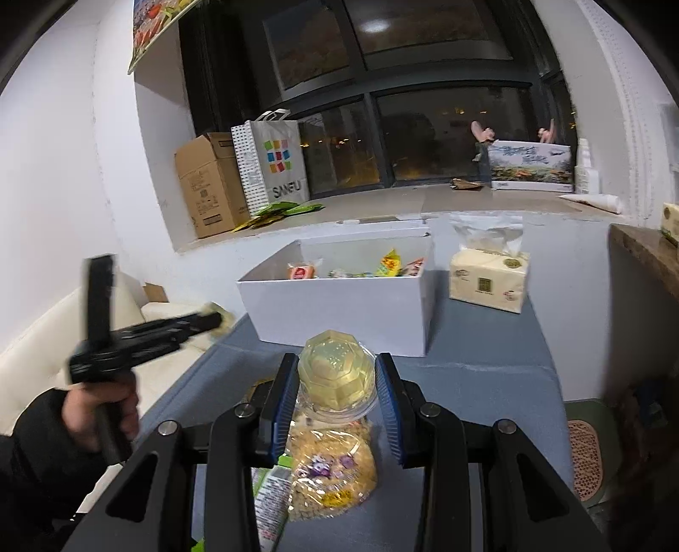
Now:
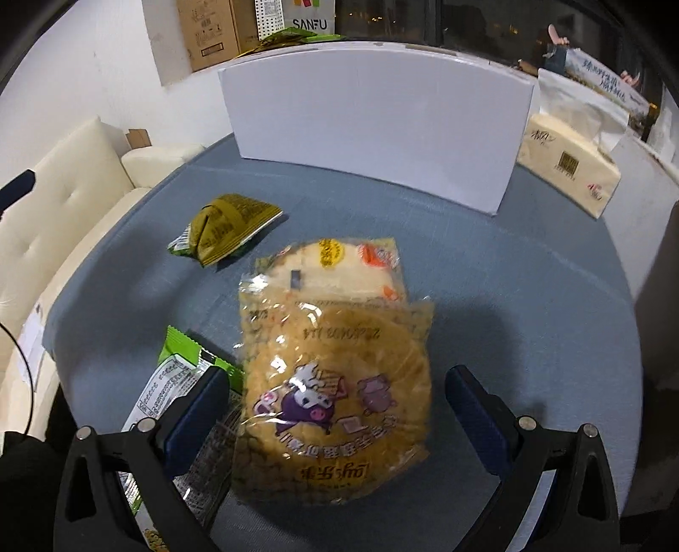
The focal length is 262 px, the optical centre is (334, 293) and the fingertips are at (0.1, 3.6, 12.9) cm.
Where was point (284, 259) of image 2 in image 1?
[302, 412]
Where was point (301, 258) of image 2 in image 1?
[309, 411]
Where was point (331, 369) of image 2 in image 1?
[327, 454]
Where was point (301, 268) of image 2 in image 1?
[309, 416]
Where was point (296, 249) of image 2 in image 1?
[306, 406]
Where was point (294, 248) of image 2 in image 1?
[305, 406]
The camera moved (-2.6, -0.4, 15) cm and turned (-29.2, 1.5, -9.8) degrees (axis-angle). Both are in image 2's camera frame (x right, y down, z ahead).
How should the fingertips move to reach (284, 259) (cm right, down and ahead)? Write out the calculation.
Same point in image 1: (302, 412)
Lens distortion: small
With the camera's turn undone = (302, 412) rotated by (29.2, -1.5, 9.8) degrees = (291, 265)
Shift in x = 291 - 284 = 7 px, too small to triangulate
Depth ≈ 14.4 cm
Right of the camera = (x - centre x) * depth / focal length = (284 - 334) * 14.4 / 262 = -2.7 cm
Down from the camera = (y - centre y) * depth / focal length = (259 - 293) * 14.4 / 262 = -1.9 cm
Offset = (right, down, depth) - fingertips = (-2.7, -1.9, 14.4) - (0.1, 3.6, 12.9) = (-2.8, -5.5, 1.5) cm
Between the fingers? no
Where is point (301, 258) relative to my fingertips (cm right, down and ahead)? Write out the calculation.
Same point in image 1: (309, 411)
Lens distortion: small
With the camera's turn undone = (309, 411) rotated by (29.2, -1.5, 9.8) degrees = (297, 265)
Shift in y = 265 - 258 = 7 px, too small to triangulate
Depth ≈ 14.1 cm
Right of the camera = (x - centre x) * depth / focal length = (301 - 334) * 14.1 / 262 = -1.8 cm
Down from the camera = (y - centre y) * depth / focal length = (258 - 293) * 14.1 / 262 = -1.9 cm
Offset = (right, down, depth) - fingertips = (-1.8, -1.9, 14.1) - (0.1, 3.6, 12.9) = (-1.9, -5.5, 1.2) cm
Between the fingers? no
